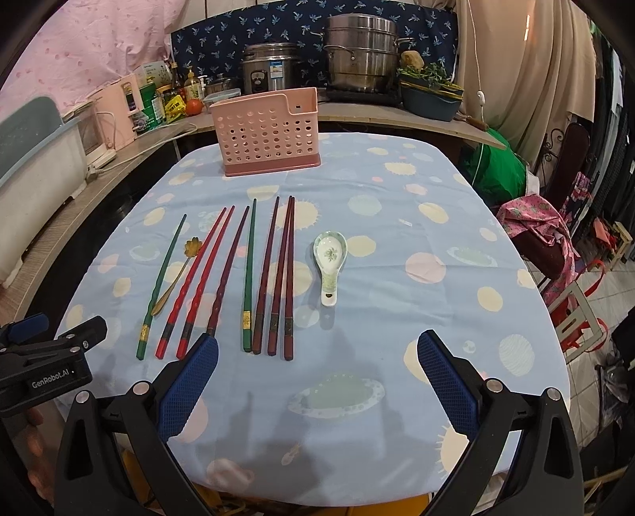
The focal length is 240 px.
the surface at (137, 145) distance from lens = 51.0 cm
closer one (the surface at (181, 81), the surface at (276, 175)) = The surface at (276, 175)
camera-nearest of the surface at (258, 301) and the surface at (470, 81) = The surface at (258, 301)
